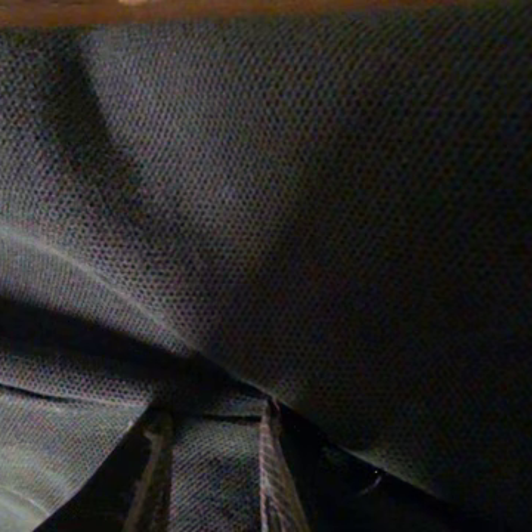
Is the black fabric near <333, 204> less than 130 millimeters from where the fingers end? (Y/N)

Y.

